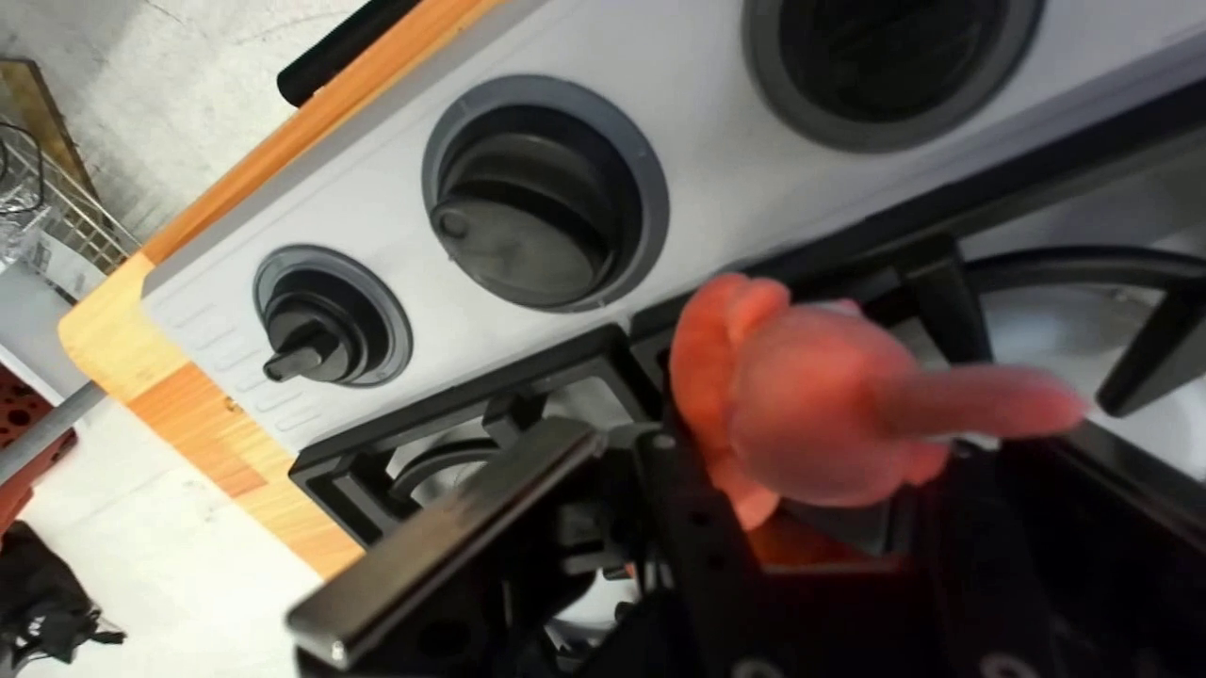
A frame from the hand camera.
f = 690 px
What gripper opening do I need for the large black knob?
A grasp on the large black knob requires a jaw opening of about 4.5 centimetres.

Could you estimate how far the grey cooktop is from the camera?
The depth at the grey cooktop is 15.0 centimetres.

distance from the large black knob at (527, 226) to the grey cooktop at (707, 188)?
From the large black knob to the grey cooktop it is 4.0 centimetres.

